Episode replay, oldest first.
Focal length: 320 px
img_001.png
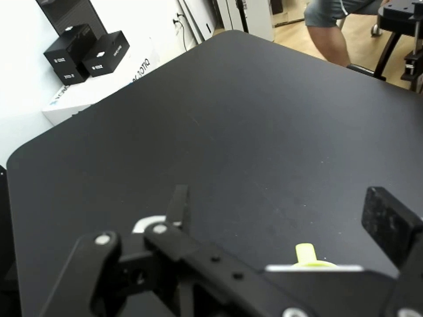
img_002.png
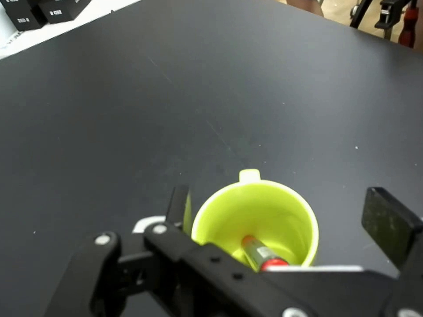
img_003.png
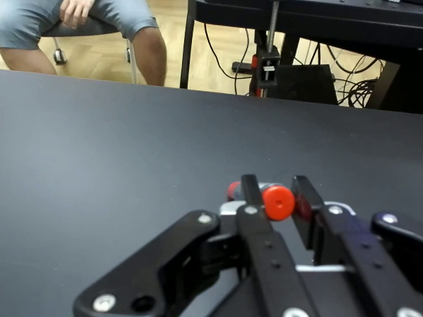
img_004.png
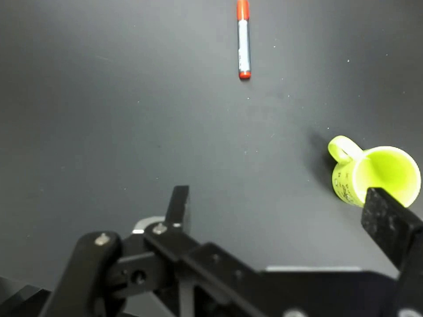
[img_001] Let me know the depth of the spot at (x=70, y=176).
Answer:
66.2 cm
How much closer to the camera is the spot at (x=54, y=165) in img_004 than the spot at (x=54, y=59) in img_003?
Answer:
127.8 cm
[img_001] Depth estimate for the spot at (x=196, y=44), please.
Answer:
272.3 cm
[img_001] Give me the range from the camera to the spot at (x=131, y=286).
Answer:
11.5 cm
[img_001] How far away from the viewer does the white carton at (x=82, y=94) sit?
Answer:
121.9 cm
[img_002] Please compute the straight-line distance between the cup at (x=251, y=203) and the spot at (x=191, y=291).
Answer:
16.6 cm
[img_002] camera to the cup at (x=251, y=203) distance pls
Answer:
25.9 cm
